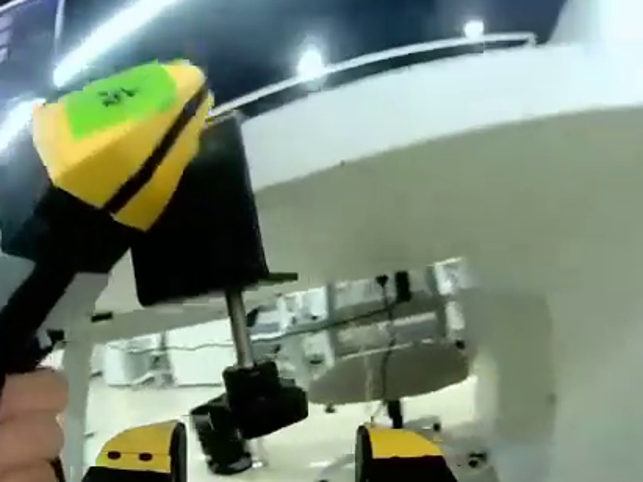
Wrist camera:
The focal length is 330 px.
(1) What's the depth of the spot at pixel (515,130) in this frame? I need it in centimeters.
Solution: 8.5 centimeters
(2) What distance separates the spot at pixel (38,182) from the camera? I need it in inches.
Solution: 2.1 inches
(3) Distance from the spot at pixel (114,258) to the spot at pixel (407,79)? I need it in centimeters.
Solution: 11.1 centimeters
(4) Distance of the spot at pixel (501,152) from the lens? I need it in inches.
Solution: 4.0 inches
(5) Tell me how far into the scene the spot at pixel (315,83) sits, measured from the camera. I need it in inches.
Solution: 126.9 inches
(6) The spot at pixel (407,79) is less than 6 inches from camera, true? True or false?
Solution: true
